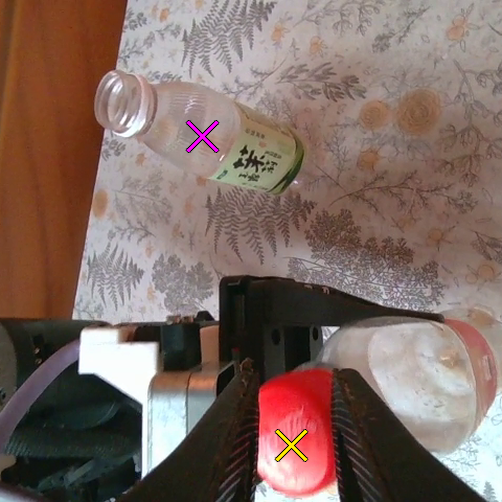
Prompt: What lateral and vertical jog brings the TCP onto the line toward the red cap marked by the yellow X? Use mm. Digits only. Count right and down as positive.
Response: -1, 19

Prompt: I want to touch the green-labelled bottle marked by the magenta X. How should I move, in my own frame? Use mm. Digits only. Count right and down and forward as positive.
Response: -63, -17, 224

